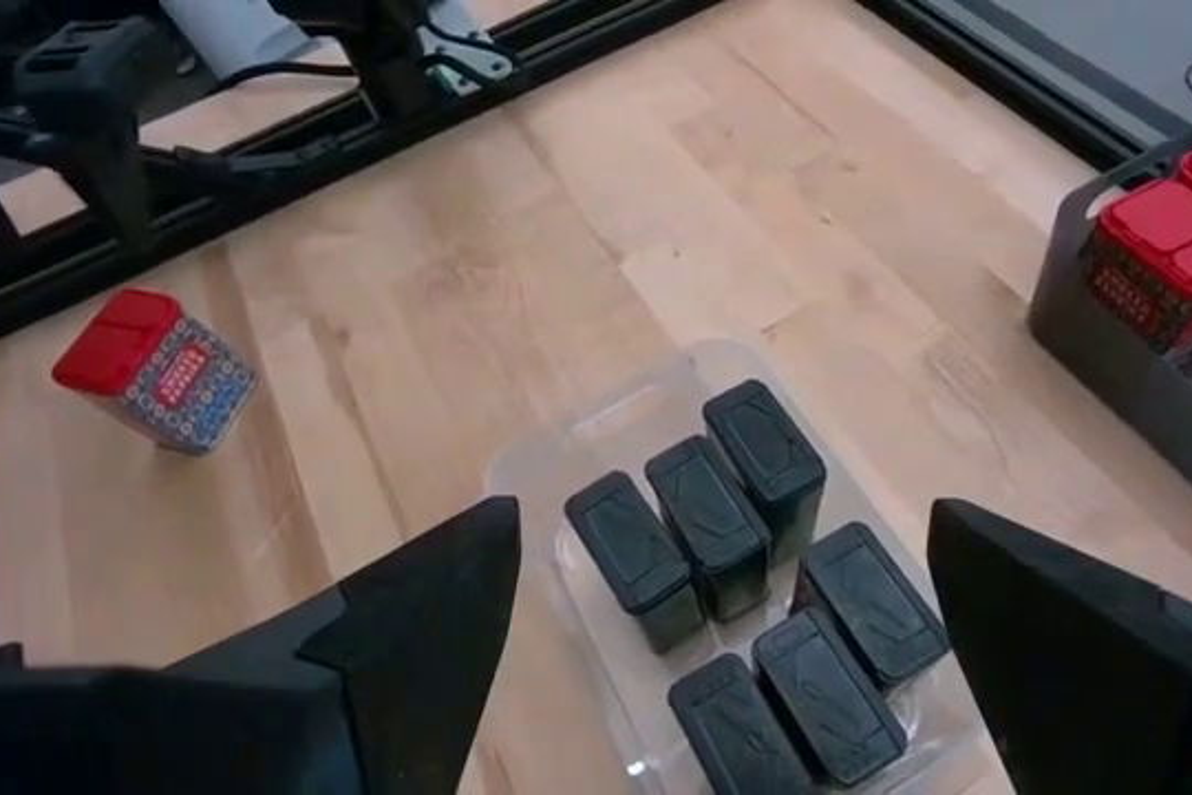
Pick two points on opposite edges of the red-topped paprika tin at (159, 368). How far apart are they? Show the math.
True size ≈ 6.7 cm
Opposite edges: (126, 422), (190, 319)
Apparent size = sqrt((190 - 126)^2 + (422 - 319)^2) = 121 px
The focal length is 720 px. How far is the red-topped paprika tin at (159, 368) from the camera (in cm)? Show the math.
Distance = focal length * true size / apparent size = 720 * 6.7 / 121 = 39.9 cm
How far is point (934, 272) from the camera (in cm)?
44.1
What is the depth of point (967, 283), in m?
0.433
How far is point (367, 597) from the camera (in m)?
0.071
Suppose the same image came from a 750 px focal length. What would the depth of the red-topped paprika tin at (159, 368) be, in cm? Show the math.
Distance = focal length * true size / apparent size = 750 * 6.7 / 121 = 41.5 cm
